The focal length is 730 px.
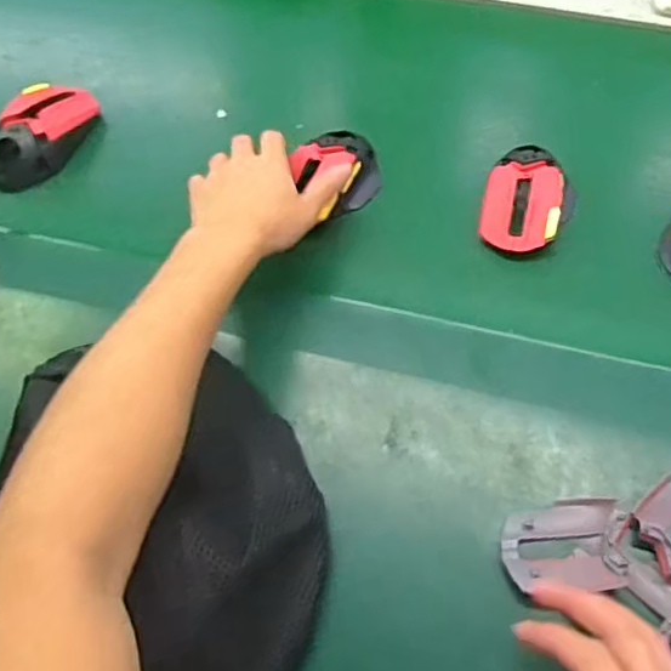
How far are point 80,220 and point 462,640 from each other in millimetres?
475

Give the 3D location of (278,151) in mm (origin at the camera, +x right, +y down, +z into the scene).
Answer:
(-42, -145, 570)

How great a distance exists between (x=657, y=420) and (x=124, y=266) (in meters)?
0.47

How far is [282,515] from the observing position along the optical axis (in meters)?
0.47

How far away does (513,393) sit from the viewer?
55.1 cm

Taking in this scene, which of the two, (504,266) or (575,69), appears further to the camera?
(575,69)

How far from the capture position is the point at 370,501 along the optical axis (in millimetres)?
497

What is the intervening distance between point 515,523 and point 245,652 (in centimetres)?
17.8

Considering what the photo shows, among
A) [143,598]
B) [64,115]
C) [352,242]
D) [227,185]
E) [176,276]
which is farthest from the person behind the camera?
[64,115]

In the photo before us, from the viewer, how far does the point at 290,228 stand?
54.5 centimetres

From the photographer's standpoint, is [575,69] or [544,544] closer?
[544,544]

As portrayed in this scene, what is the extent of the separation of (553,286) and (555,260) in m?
0.02

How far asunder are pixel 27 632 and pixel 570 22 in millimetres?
694

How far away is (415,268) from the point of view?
580 millimetres

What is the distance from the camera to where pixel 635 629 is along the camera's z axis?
36.3cm

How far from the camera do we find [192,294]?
44.8 cm

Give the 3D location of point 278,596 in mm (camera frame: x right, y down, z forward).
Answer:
(-31, 153, 454)

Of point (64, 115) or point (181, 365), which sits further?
point (64, 115)

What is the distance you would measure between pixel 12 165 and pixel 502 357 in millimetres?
450

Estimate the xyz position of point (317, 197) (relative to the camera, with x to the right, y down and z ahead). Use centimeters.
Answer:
(-1.2, -10.9, 57.0)

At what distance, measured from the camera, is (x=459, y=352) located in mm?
550

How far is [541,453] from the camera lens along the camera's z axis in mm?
496

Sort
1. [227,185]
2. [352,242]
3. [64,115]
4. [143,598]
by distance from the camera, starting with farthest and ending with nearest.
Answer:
[64,115] > [352,242] > [227,185] > [143,598]
